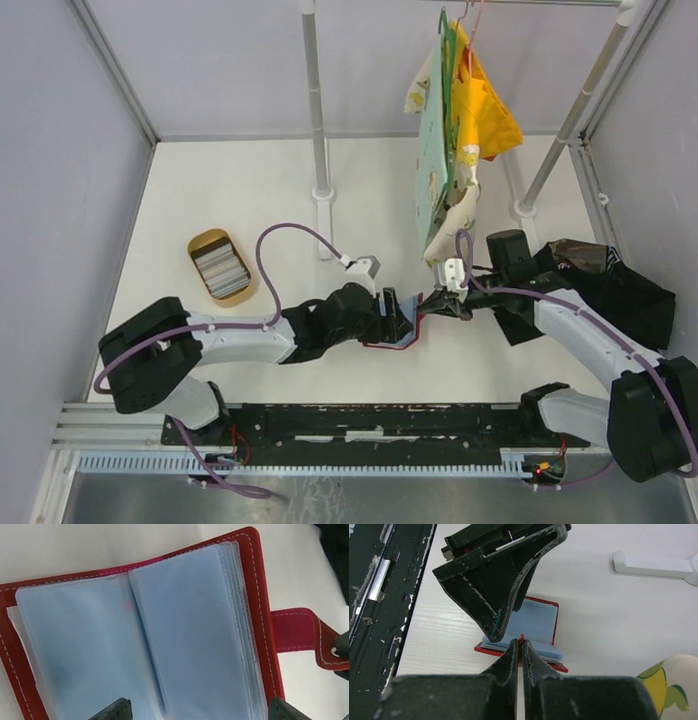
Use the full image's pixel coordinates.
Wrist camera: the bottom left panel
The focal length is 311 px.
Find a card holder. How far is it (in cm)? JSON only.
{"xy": [133, 647], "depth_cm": 18.1}
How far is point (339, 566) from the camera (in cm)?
29.9
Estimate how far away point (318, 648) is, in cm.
12.3
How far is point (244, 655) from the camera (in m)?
0.15
